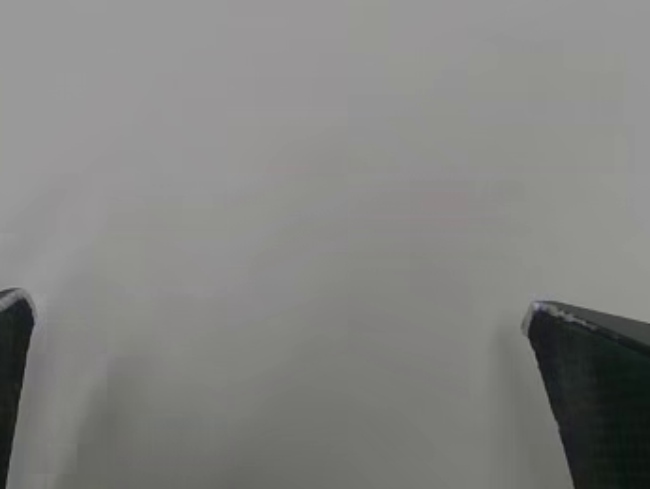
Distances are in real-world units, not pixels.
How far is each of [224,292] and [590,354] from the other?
0.187 ft

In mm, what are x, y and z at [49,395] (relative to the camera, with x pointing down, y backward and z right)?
(24, -109, -43)

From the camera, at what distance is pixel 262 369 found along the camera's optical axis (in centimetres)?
11.5

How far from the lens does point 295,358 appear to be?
117 millimetres

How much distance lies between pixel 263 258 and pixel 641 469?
2.60 inches

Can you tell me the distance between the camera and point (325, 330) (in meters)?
0.12

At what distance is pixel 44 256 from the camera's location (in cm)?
12.2

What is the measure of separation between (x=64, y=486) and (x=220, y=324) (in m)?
0.03

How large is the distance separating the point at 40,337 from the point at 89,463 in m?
0.02

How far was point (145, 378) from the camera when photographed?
0.11m

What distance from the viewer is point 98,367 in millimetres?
113

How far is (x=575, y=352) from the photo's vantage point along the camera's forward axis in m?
0.09

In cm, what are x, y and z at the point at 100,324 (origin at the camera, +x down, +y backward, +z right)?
(1.3, -11.6, -3.7)

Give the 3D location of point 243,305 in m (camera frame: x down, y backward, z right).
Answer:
(0.010, -0.120, -0.014)

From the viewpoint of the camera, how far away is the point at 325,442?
110mm

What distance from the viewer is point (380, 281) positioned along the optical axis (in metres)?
0.12
